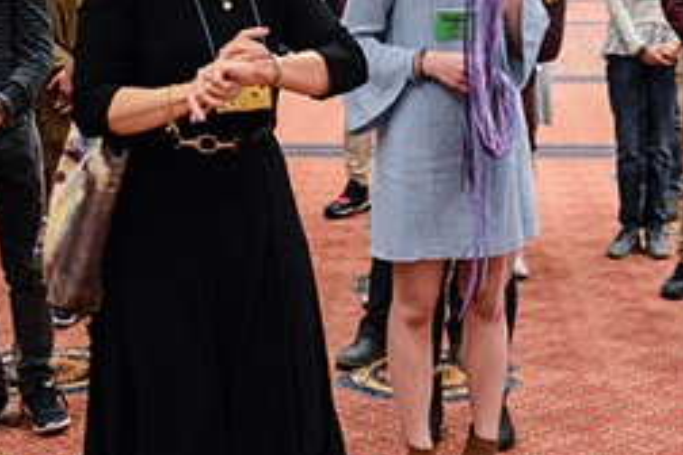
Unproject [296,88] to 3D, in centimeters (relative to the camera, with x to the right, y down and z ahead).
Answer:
(-8, -25, 278)

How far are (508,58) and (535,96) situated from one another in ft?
5.19

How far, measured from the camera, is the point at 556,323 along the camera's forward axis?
219 inches

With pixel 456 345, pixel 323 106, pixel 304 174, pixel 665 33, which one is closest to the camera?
pixel 456 345

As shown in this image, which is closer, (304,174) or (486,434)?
(486,434)

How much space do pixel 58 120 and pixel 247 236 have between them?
254 cm

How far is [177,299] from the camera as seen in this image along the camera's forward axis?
282 centimetres

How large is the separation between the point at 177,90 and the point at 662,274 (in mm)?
3955

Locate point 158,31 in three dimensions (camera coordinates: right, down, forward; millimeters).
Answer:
(-334, -358, 2788)

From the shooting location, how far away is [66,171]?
3.01m

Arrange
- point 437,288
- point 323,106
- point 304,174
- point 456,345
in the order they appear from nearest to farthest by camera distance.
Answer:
point 437,288, point 456,345, point 304,174, point 323,106

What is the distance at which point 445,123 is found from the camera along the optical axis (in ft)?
11.7

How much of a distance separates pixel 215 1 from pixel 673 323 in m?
3.16

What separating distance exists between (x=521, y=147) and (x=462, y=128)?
20cm

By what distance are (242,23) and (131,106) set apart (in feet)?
0.99

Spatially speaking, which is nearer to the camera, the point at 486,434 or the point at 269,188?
the point at 269,188

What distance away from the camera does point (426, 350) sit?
12.2ft

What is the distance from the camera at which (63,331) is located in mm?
5621

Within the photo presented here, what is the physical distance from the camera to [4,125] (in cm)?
428

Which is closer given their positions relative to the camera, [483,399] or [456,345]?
[483,399]

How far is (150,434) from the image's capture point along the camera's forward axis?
2.84 m

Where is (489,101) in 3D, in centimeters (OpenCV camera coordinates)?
(34, -29, 351)

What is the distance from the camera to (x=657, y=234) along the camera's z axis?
670cm
